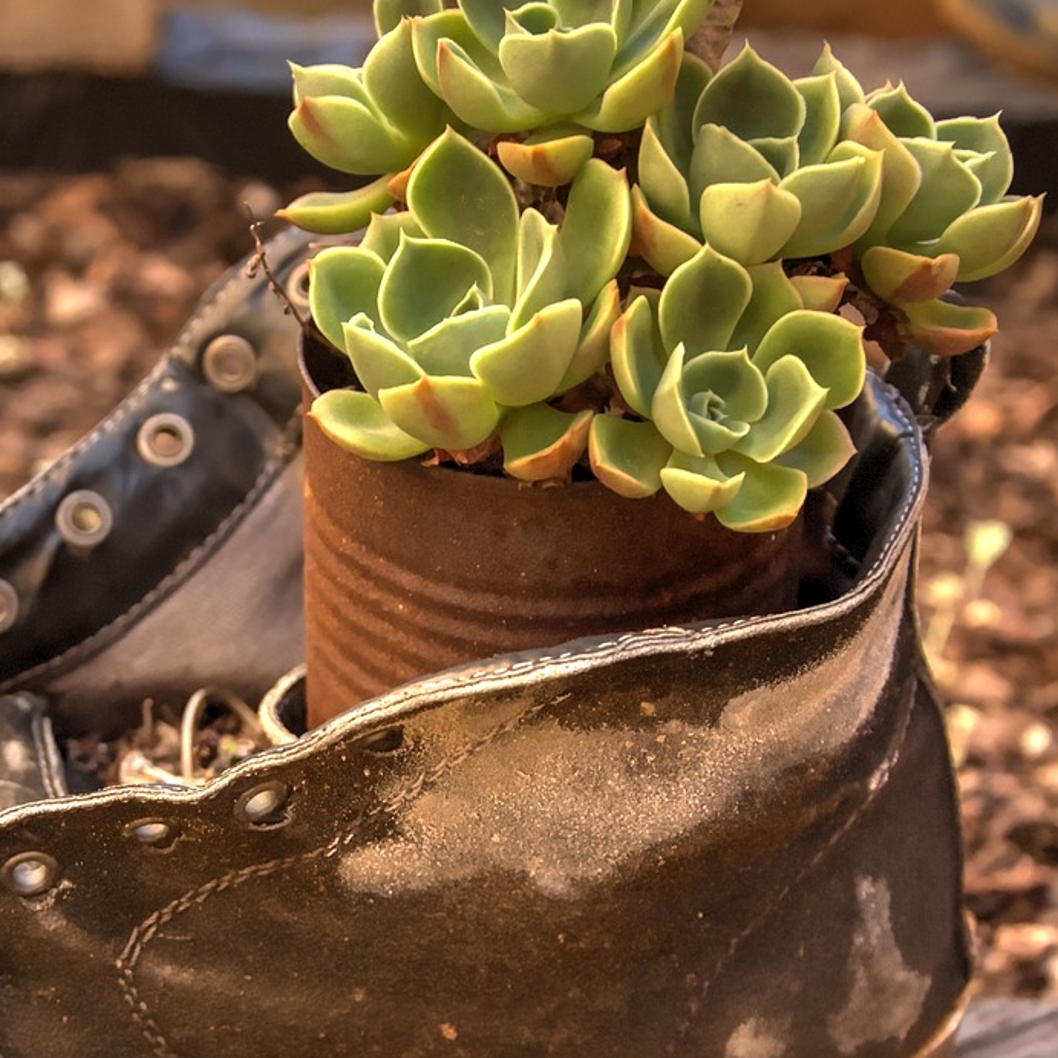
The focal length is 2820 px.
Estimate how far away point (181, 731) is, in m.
0.553
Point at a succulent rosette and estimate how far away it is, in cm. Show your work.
Position in the image: (475, 314)
Edges: (365, 452), (596, 163)
Size in pixels = sqrt((596 - 365)^2 + (452 - 163)^2) = 370 px
Real size ≈ 5.7 cm
Depth = focal length * real size / size in pixels = 2820 * 5.7 / 370 = 43.4 cm
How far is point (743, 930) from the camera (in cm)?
46.7
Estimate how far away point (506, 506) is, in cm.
44.4
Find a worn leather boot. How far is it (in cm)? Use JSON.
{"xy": [170, 951], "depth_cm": 47.2}
